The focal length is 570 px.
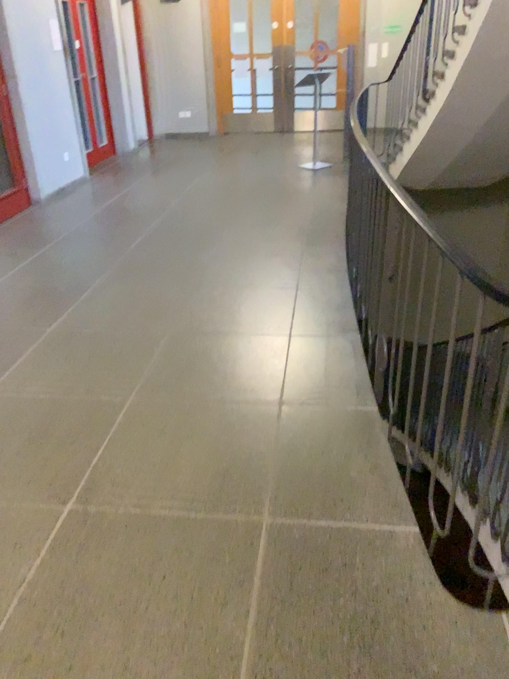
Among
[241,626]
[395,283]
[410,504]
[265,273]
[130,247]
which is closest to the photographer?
[241,626]

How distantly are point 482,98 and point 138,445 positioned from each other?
3876mm

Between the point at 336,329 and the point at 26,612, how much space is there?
2.05 meters

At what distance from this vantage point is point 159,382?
2.69 m

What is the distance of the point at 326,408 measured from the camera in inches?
96.7

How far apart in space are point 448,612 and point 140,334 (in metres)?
2.11

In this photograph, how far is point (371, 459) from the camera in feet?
7.06

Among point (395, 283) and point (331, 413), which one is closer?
point (395, 283)

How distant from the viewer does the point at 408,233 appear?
1.91 meters

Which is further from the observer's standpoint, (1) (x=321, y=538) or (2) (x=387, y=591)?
(1) (x=321, y=538)

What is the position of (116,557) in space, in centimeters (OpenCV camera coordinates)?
(-43, 70, 177)

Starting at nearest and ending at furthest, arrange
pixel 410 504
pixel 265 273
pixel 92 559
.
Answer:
pixel 92 559
pixel 410 504
pixel 265 273

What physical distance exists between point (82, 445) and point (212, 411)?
553 mm

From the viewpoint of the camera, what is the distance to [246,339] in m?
3.05

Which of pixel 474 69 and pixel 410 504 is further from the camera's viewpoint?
pixel 474 69

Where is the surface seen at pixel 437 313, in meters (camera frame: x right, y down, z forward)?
(0.54, -0.06, 1.66)

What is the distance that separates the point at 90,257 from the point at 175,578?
124 inches

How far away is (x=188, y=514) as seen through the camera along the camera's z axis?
192cm

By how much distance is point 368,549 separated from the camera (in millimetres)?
1765

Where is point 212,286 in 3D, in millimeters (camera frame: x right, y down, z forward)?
(-273, -301, 3732)

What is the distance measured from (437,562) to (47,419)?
1.66 meters

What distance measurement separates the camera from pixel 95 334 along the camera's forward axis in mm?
3176

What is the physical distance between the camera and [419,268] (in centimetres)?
180
